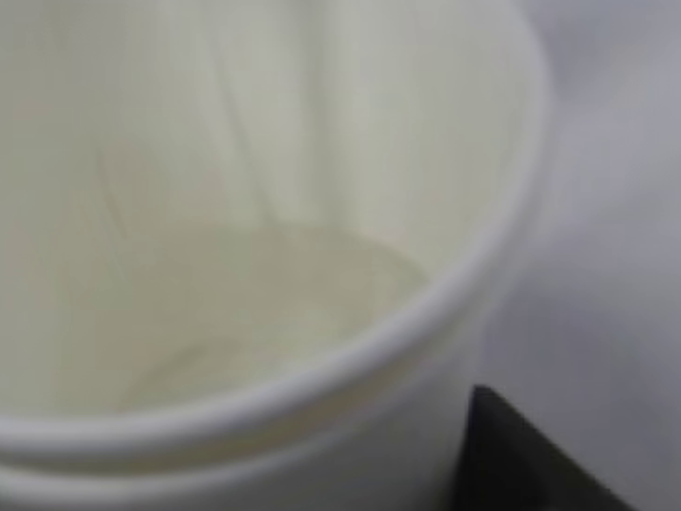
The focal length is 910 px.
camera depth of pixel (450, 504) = 112 mm.
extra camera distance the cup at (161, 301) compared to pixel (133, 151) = 21 mm.
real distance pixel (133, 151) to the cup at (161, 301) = 30 mm.
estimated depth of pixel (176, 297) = 143 mm.
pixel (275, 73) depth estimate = 115 mm.
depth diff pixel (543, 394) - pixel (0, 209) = 65 mm.
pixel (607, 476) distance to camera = 161 mm.
